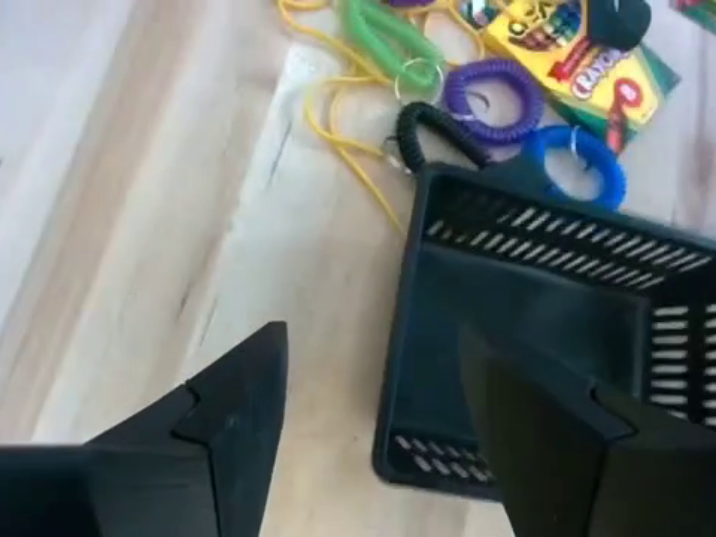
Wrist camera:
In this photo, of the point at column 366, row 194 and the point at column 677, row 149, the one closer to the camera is the point at column 366, row 194.
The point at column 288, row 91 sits 232 millimetres from the camera.
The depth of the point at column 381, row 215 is 233 millimetres.
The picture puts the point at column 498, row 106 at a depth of 257 millimetres.
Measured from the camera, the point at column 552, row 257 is 234 millimetres away.
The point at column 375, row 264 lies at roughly 228 millimetres from the camera.
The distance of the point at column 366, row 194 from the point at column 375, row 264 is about 34 millimetres.
